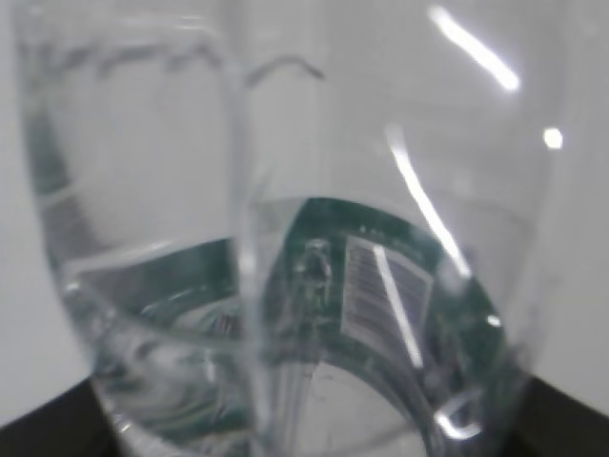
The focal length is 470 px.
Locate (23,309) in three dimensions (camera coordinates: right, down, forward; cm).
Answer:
(-19.1, 5.5, 32.4)

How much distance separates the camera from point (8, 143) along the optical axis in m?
0.301

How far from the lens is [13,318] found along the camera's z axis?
31.5 centimetres

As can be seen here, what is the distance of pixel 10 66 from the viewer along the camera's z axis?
29.9cm

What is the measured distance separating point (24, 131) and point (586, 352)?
1.304 feet

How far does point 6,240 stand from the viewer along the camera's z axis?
305 millimetres

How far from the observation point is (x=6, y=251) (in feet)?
1.002

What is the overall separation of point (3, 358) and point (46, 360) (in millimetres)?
44

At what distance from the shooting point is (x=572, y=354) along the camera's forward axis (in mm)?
312

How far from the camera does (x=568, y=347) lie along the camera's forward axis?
1.025 feet

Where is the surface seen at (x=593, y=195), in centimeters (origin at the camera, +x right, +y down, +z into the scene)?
(19.3, -2.2, 31.4)

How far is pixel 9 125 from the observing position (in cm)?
30.1

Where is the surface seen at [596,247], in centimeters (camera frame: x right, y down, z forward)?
(19.3, 1.2, 31.2)

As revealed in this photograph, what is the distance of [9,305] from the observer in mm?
310
